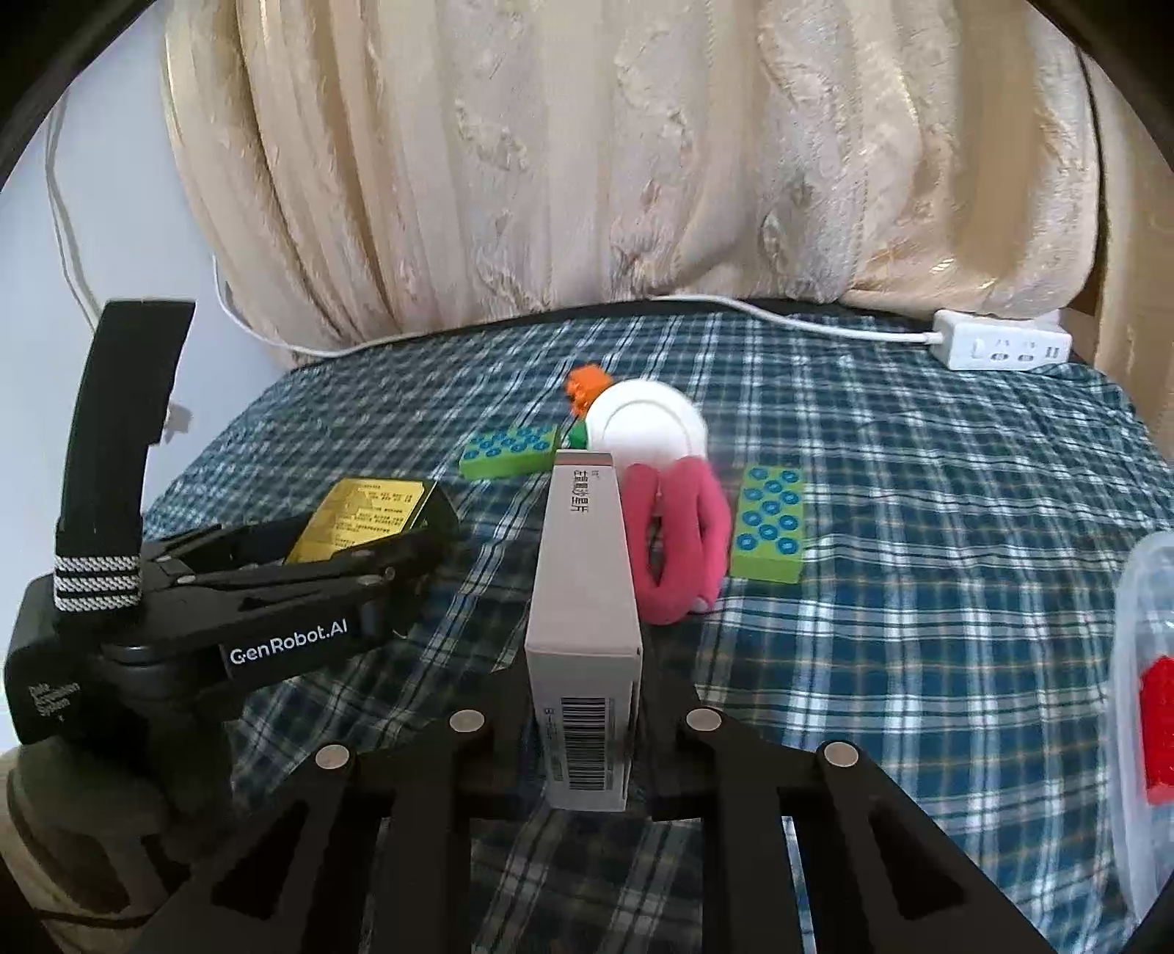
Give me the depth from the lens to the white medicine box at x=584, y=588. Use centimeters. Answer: 9.7 centimeters
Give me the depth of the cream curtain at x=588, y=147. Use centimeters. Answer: 33.8 centimeters
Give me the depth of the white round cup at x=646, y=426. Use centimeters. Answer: 19.8 centimeters
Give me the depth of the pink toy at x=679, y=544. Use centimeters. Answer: 17.4 centimeters
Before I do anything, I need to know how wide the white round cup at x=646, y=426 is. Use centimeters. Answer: 5.2 centimeters
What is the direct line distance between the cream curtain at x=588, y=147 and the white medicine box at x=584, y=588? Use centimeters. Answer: 45.1 centimeters
